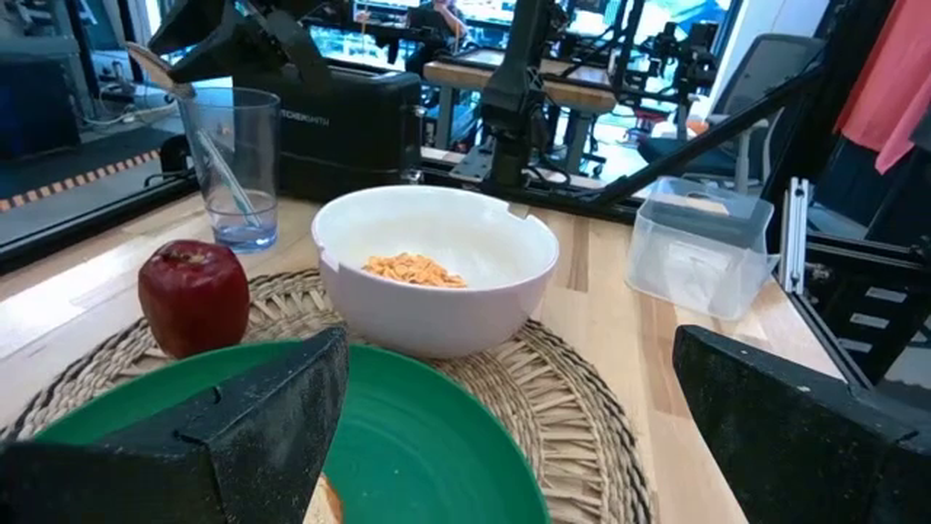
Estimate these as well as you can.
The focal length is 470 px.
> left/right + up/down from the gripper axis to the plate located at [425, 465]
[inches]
left 1.4 inches, then down 5.7 inches
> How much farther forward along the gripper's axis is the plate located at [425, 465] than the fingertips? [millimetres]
about 121 millimetres
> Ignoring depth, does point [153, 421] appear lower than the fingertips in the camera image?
yes
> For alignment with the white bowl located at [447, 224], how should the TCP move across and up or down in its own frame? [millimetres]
left 33 millimetres, then down 57 millimetres
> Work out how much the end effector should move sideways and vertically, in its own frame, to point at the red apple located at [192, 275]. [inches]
left 7.3 inches, then down 2.0 inches
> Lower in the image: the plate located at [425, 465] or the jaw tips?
the plate located at [425, 465]
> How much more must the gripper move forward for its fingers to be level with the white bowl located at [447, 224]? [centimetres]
about 33.0 centimetres
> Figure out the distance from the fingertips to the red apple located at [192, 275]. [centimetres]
about 26.1 centimetres
